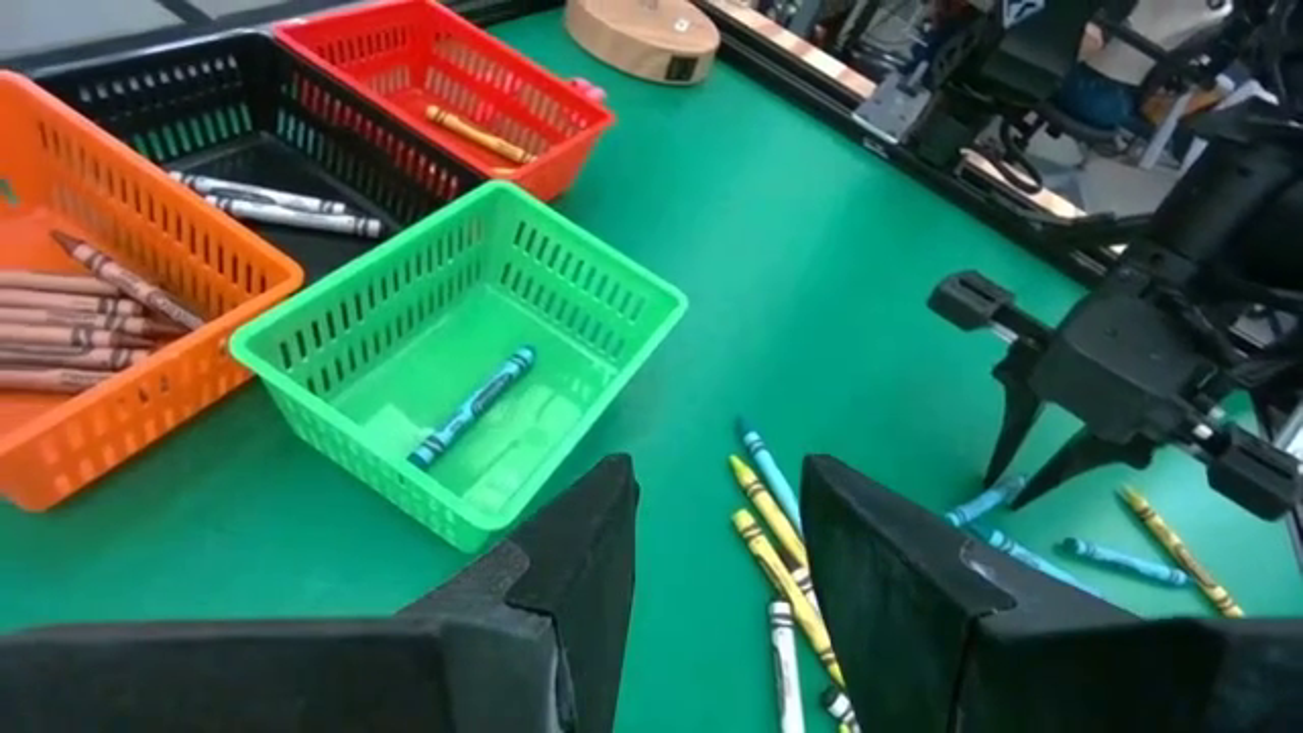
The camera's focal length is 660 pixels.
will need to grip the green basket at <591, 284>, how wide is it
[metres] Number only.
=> 0.114
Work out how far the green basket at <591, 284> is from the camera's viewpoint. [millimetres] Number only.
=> 324
